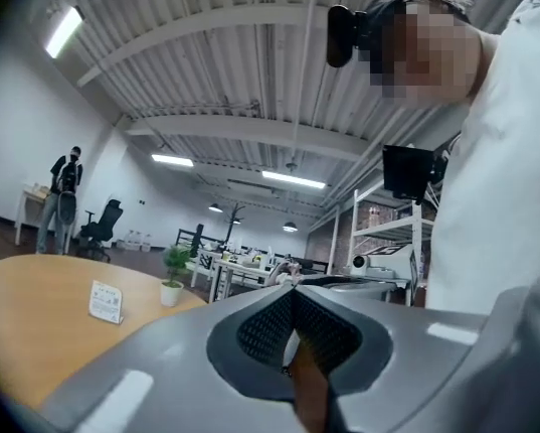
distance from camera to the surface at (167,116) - 2.53 m
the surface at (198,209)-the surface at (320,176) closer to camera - the surface at (320,176)
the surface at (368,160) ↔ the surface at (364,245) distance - 1.50 m
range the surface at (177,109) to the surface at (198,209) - 3.31 m
